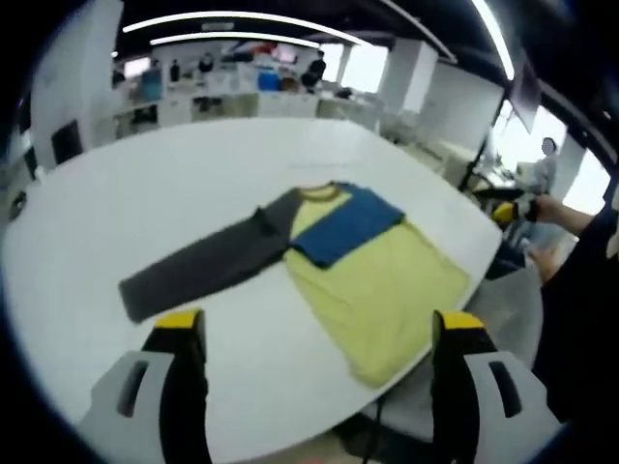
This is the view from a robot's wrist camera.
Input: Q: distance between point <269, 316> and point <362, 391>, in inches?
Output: 6.7 in
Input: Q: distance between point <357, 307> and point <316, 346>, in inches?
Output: 3.6 in
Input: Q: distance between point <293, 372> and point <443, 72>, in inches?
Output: 229.3 in
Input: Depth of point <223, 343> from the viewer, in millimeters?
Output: 219 mm
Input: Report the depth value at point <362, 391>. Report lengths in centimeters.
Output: 20.4 cm
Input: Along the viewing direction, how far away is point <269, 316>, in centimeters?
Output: 26.6 cm
